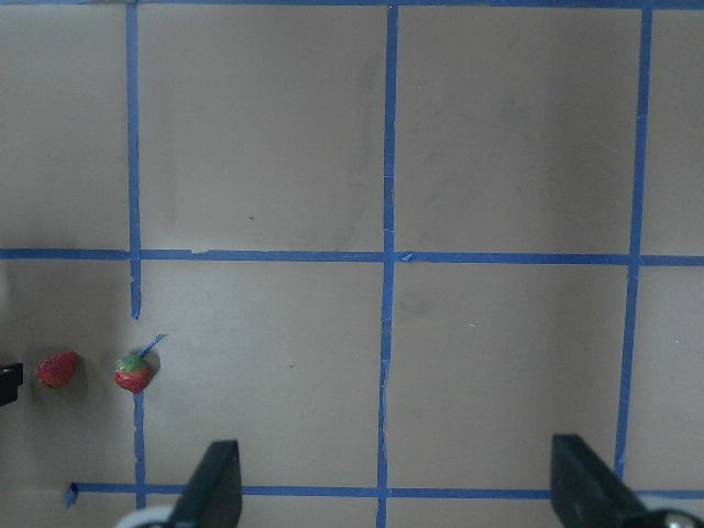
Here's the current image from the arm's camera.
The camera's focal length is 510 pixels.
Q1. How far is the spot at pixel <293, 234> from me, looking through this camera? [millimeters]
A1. 492

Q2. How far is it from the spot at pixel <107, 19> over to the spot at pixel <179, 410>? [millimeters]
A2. 380

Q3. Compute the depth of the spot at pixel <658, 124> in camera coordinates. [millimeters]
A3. 482

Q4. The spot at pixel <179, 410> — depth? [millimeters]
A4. 506

